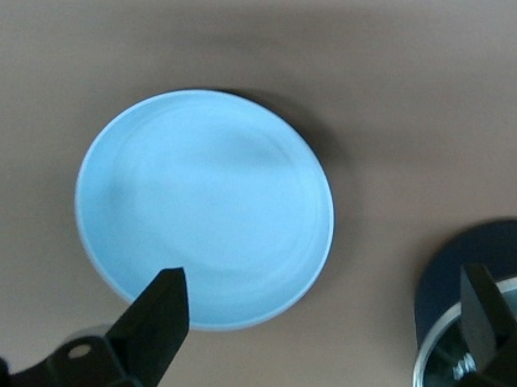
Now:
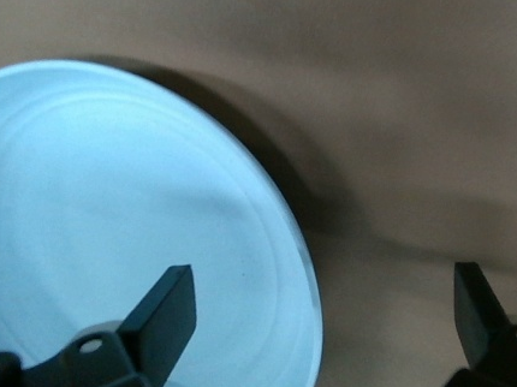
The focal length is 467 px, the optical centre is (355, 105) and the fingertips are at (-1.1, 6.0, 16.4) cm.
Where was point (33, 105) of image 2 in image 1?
[144, 123]
